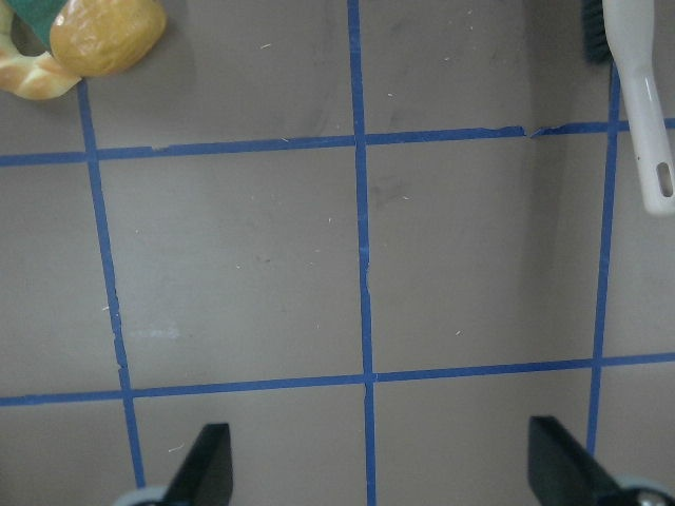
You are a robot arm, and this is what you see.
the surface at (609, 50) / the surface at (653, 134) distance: 95 mm
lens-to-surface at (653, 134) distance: 387 mm
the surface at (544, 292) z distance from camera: 488 mm
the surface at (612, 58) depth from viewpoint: 440 mm
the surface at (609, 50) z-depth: 429 mm
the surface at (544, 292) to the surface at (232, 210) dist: 316 mm
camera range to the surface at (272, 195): 457 mm
